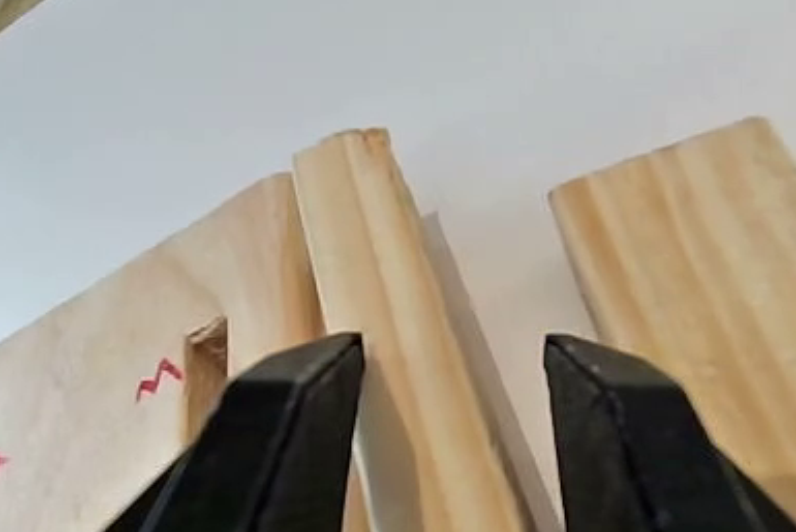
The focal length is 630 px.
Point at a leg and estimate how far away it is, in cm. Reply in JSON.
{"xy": [393, 247], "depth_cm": 12.0}
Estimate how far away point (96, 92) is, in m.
0.274
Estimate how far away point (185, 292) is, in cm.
14.3
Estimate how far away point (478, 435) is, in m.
0.098
